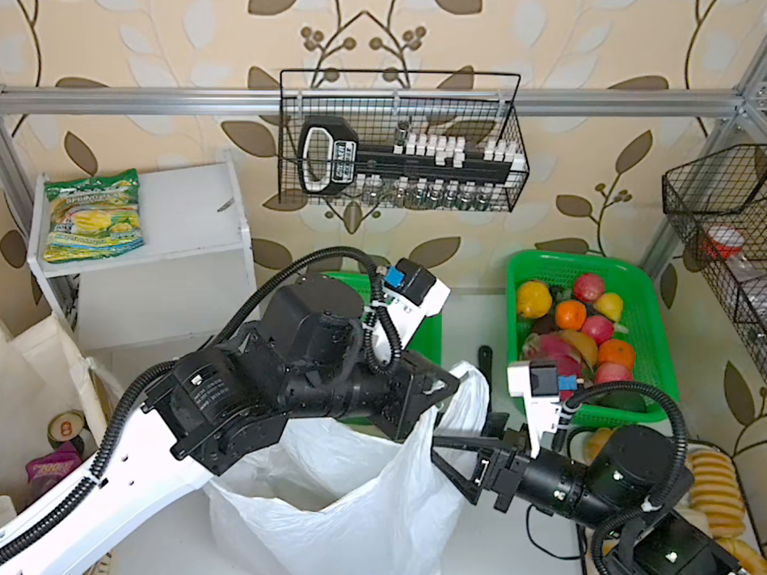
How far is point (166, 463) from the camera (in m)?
0.41
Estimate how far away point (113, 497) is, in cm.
40.6
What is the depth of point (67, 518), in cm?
40.3
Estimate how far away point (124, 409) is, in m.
0.42
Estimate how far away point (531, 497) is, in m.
0.58
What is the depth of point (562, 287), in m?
1.19
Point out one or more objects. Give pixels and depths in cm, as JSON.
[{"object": "yellow lemon", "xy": [534, 299], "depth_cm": 109.6}, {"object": "orange fruit", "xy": [571, 314], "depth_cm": 110.6}]
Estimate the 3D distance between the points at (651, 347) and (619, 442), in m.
0.62
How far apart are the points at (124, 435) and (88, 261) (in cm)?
45.5
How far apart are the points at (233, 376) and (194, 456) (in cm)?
6.7
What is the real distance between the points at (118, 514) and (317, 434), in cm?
36.5
